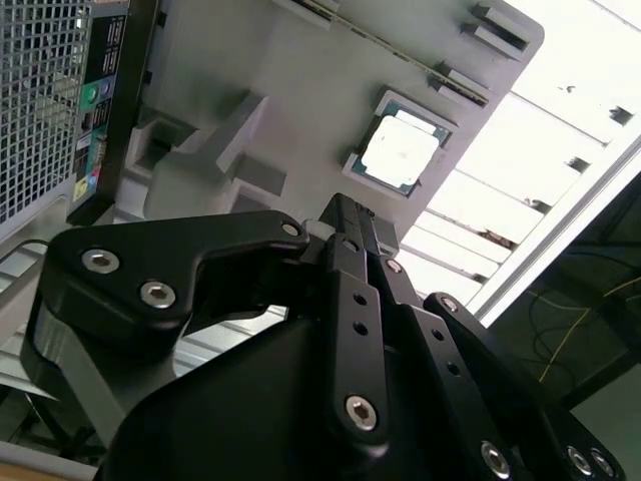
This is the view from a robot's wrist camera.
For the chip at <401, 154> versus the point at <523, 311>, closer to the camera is the chip at <401, 154>.
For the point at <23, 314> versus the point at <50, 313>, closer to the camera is the point at <50, 313>.
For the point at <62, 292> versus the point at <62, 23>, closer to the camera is the point at <62, 292>.
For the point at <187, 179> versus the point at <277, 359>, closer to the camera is the point at <277, 359>.
